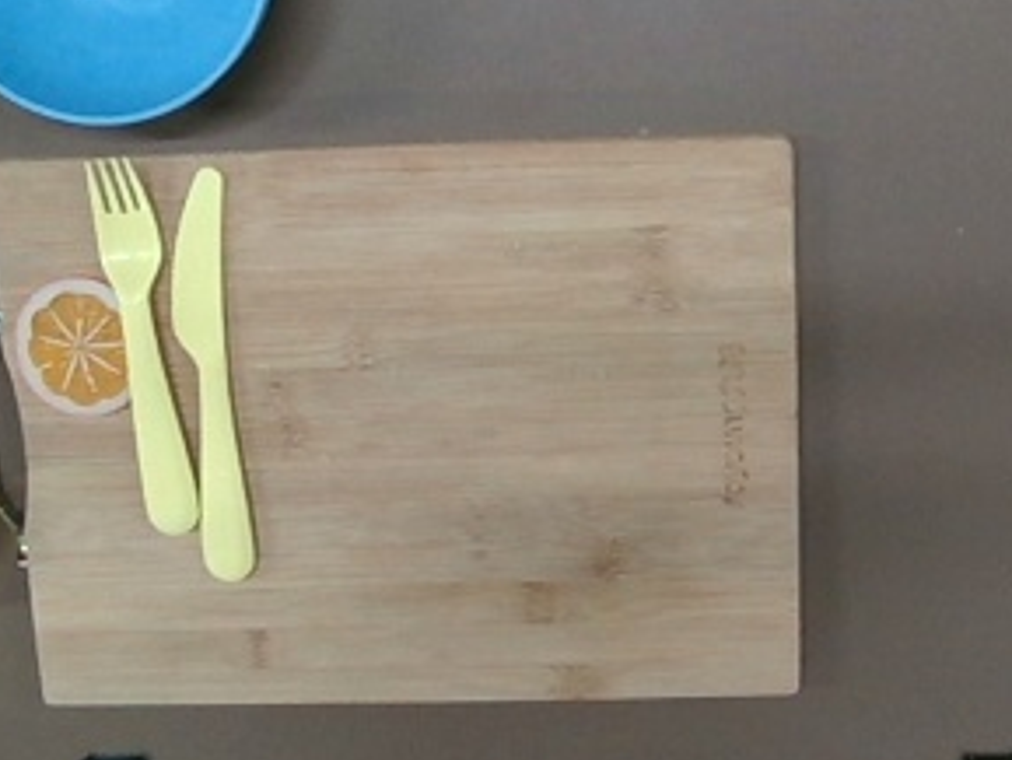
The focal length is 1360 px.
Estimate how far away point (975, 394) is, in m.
0.57
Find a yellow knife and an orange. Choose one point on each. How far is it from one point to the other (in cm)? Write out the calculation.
Yellow knife: pixel (201, 309), depth ≈ 55.3 cm
Orange: pixel (68, 351), depth ≈ 55.6 cm
Gap in the image plane ≈ 5.9 cm
Depth gap = 55.6 - 55.3 = 0.3 cm
Straight-line distance = √(gap in the image plane² + depth gap²) = √(5.9² + 0.3²) = 5.9 cm
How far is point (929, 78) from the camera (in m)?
0.55
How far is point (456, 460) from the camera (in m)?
0.56
